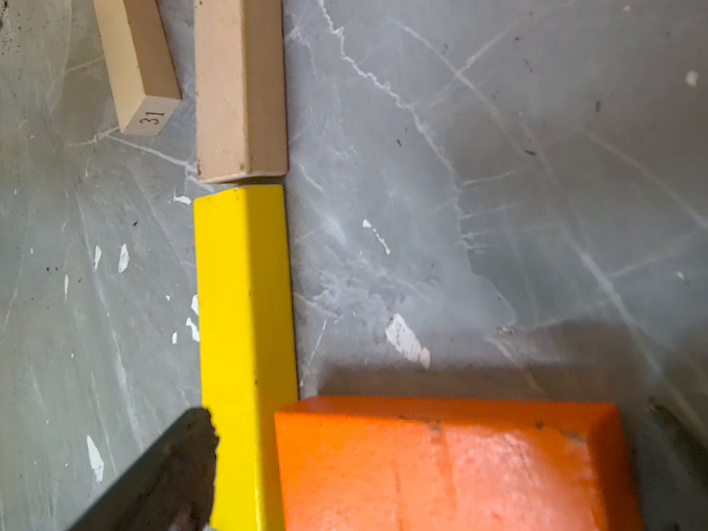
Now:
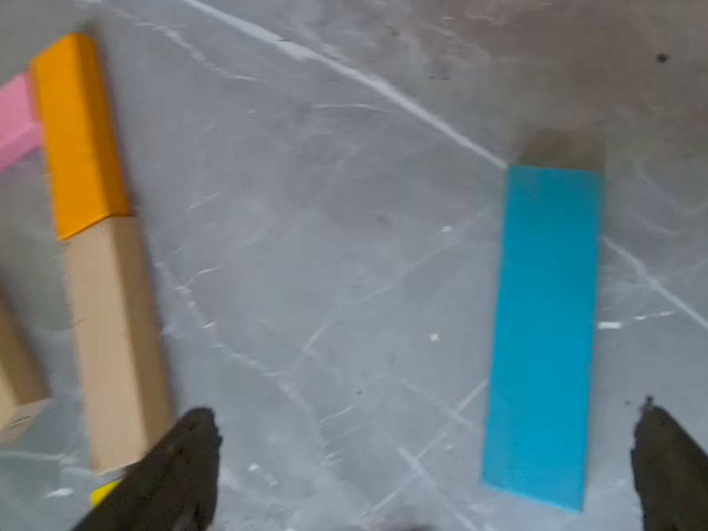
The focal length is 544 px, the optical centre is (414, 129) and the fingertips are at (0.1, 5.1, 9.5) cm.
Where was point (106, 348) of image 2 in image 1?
[219, 38]
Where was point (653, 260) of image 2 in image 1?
out of view
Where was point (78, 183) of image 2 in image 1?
out of view
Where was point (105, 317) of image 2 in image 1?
[221, 1]
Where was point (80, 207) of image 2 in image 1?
out of view
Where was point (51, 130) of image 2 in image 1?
out of view
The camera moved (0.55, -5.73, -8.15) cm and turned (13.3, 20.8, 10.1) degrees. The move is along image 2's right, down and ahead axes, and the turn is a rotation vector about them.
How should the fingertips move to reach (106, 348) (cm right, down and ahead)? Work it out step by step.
Match in image 1: (219, 38)
Lens distortion: small
Corrected for the turn = (219, 38) rotated by (-13.3, -20.8, -10.1) degrees = (-54, 224)
Shift in x = -54 − 106 = -160 px
Pixels from centre = -54 − 414 = -468 px
Depth = (focal length × move right − pixels from centre × move ahead) ÷ shift = (544 × 0.55 − (-468) × (-8.15)) ÷ (-160) = (299.2 − 3814.2) ÷ (-160) = -3515 ÷ (-160) = 22.0 cm
Right of the camera ≈ -12.6 cm
Down from the camera ≈ 8.2 cm
Offset = (right, down, depth) − fingertips = (-12.6, 8.2, 22.0) − (0.1, 5.1, 9.5) = (-12.7, 3.1, 12.5) cm
Would closing now pinch that exact spot? no
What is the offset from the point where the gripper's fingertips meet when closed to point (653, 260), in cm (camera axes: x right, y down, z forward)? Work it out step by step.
Match in image 1: out of view, so can't triangulate
Estimated depth ≈ 17.0 cm
Right of the camera ≈ 7.5 cm
Down from the camera ≈ 3.8 cm
Offset = (right, down, depth) − fingertips = (7.5, 3.8, 17.0) − (0.1, 5.1, 9.5) = (7.4, -1.3, 7.5) cm
Would closing now pinch that exact spot? no
